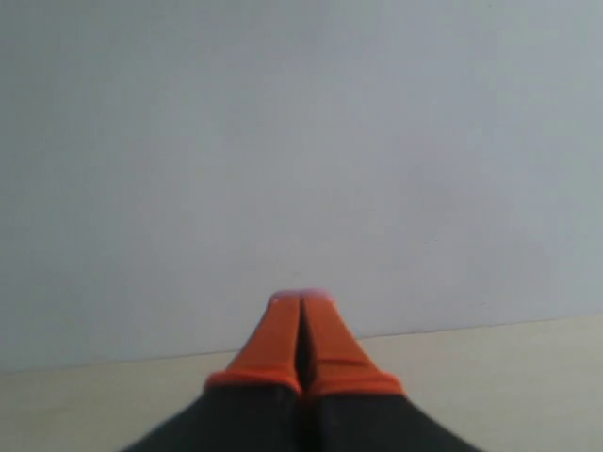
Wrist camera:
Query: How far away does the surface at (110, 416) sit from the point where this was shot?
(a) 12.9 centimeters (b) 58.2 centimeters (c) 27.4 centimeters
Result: (b)
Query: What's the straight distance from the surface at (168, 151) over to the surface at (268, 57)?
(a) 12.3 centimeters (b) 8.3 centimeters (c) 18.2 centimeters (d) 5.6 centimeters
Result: (c)
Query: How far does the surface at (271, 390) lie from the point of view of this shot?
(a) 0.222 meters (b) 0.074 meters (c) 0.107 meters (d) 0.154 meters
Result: (b)
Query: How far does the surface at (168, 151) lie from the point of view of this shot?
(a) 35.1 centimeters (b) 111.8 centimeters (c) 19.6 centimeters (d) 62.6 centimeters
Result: (d)
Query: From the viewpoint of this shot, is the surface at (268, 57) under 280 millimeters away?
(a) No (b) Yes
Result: (a)
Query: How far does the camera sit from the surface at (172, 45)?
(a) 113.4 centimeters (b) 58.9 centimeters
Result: (b)
